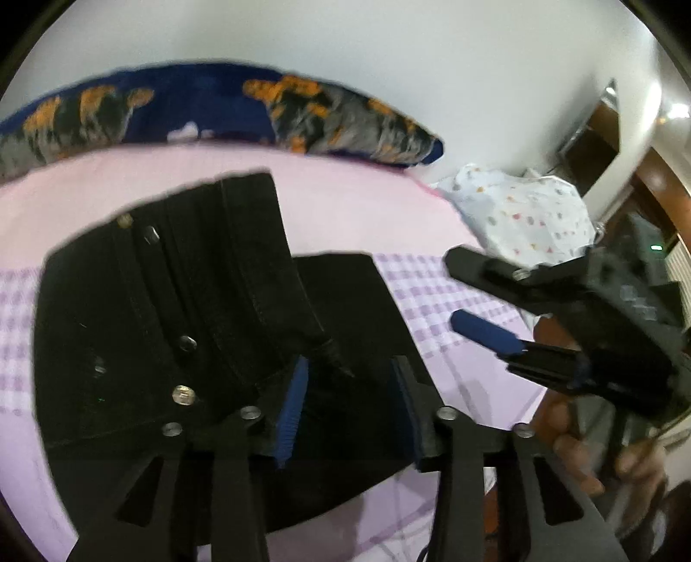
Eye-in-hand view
1. Of the two, the point at <168, 160> and the point at <529, 276>, which one is farther back?
point at <168, 160>
2. Of the two, the point at <430, 260> and the point at <420, 396>, which one is farther back?
point at <430, 260>
3. Of the two, the point at <408, 405> and the point at <160, 154>, which one is farther back?
point at <160, 154>
4. Between the point at <408, 405> and the point at <168, 160>, how far is it? Use m.
0.38
5. If I drew a straight line from the point at <430, 260> to the point at <564, 269>, how long would it be? Use m.
0.30
6. How far apart are the point at <420, 396> and the point at <529, 276> in real space, point to point? Use m.
0.07
